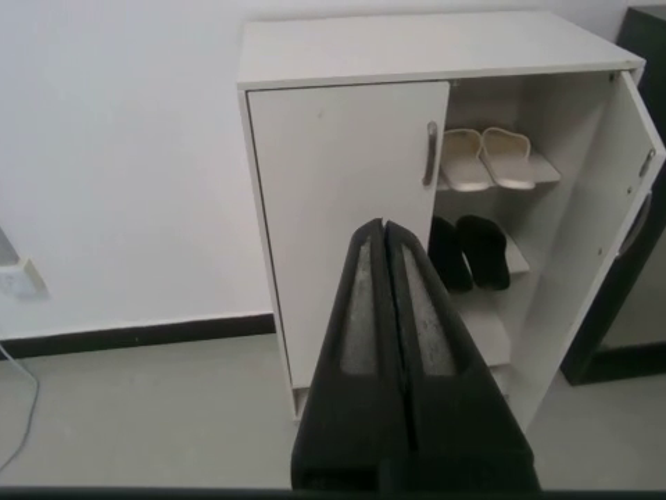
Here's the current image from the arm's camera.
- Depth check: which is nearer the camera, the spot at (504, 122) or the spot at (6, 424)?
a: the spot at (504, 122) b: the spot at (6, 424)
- a
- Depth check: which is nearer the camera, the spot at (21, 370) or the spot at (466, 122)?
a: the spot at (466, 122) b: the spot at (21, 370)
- a
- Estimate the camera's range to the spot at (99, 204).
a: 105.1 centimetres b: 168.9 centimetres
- a
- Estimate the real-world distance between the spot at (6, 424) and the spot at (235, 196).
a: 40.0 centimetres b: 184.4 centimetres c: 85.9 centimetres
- c
